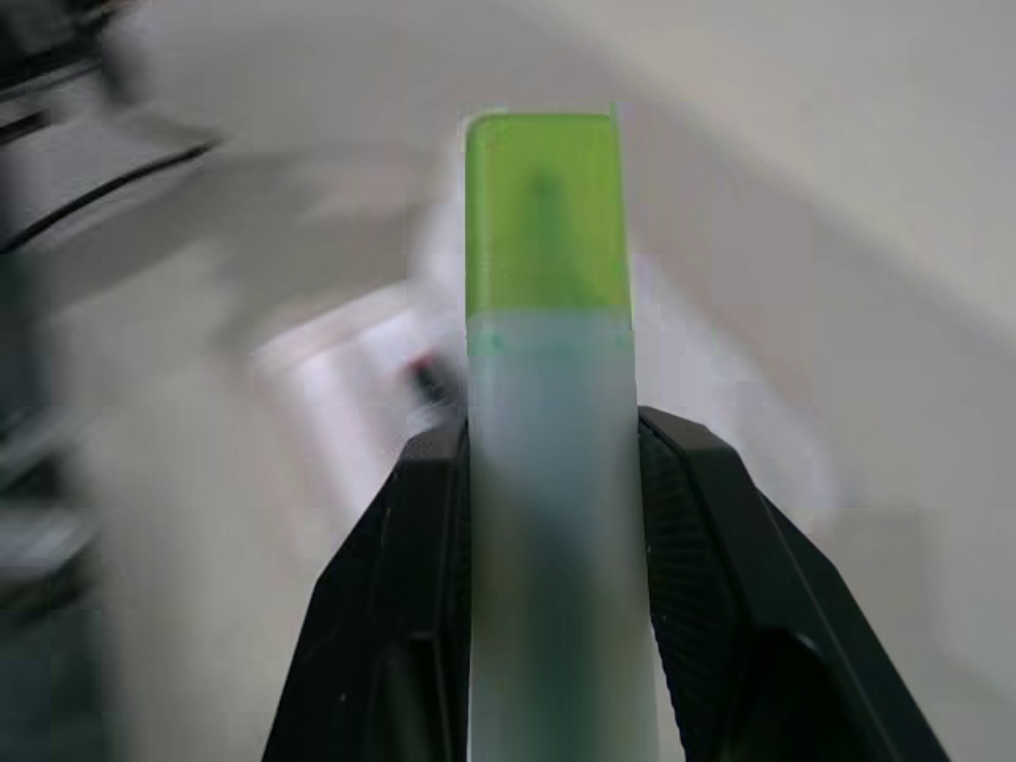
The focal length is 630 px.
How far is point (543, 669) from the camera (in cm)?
8.1
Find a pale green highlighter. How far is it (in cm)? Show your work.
Position in the image: (562, 646)
Opposite edges: (471, 438), (636, 437)
Size in pixels = √((636 - 471)² + (438 - 437)²) = 165 px
True size ≈ 2.3 cm
Depth = focal length × true size / size in pixels = 630 × 2.3 / 165 = 8.8 cm
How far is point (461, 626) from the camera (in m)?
0.067
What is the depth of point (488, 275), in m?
0.093
